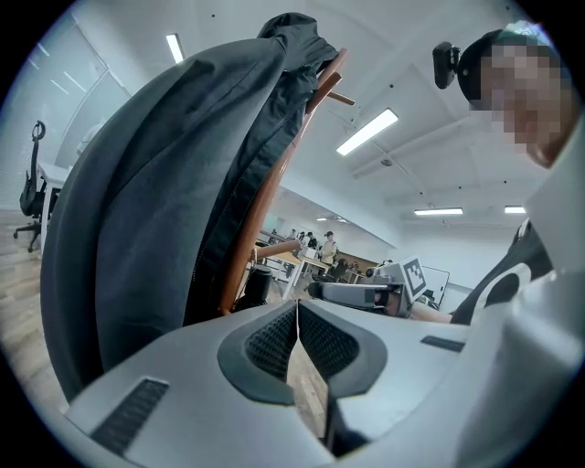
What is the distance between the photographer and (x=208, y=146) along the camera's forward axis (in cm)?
6.5

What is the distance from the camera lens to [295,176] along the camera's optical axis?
3202 mm

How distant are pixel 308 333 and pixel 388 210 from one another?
5042mm

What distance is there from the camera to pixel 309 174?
3.262 metres

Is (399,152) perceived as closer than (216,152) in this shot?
No

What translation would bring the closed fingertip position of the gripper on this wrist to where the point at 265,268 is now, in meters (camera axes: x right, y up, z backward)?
(-0.056, -0.007, -0.117)

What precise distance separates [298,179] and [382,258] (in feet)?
13.154

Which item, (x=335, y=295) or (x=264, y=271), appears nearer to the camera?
(x=335, y=295)

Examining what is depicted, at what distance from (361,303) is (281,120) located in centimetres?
28.6

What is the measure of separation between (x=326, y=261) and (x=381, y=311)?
139.94 inches

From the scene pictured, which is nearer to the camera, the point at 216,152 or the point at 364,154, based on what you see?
the point at 216,152

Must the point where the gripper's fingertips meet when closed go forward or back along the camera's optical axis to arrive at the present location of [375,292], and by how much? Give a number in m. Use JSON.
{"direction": "forward", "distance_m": 0.063}

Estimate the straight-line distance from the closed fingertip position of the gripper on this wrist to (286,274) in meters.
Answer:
3.385

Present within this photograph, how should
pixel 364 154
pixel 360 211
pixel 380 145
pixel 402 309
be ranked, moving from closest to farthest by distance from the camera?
pixel 402 309 → pixel 380 145 → pixel 364 154 → pixel 360 211

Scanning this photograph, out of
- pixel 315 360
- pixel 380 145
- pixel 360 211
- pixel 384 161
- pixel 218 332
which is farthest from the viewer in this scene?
pixel 360 211

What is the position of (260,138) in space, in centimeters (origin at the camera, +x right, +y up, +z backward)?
(-4.5, 12.8, -16.3)

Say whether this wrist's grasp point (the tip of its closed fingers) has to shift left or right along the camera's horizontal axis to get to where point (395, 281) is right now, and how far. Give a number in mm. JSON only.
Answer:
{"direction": "right", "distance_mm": 151}

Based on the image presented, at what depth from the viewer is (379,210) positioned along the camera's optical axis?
3914 mm

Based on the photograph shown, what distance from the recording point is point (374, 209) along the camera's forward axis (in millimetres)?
3855

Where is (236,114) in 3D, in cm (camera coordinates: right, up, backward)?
(-4.1, 8.4, -7.6)

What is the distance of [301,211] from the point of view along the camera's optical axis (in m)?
4.485

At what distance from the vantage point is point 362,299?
0.166 meters

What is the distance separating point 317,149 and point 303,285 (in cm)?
355.4

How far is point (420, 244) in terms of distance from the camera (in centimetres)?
349.4

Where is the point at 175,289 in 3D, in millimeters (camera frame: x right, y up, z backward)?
(-67, -32, -60)

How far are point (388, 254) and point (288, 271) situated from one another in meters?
3.744

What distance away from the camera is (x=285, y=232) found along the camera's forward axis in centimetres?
443.1
